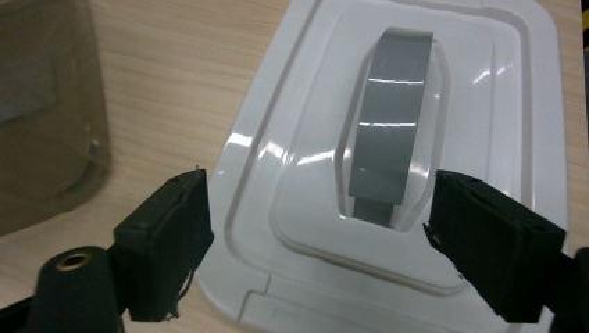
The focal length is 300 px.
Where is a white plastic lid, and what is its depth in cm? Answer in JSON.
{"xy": [486, 89], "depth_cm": 18.2}
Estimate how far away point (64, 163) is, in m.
0.179
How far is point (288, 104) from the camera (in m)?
0.185
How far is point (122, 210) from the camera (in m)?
0.165
